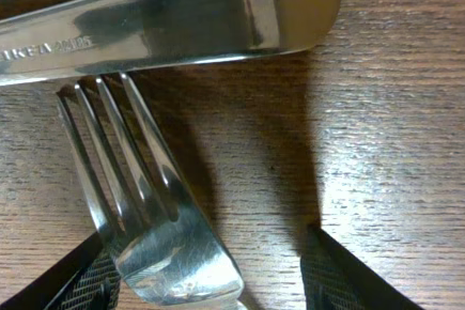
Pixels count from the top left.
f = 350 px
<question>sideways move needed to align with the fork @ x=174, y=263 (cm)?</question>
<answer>left: 0.8</answer>
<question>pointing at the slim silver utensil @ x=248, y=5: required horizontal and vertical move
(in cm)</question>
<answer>right: 0.7; up: 6.3</answer>
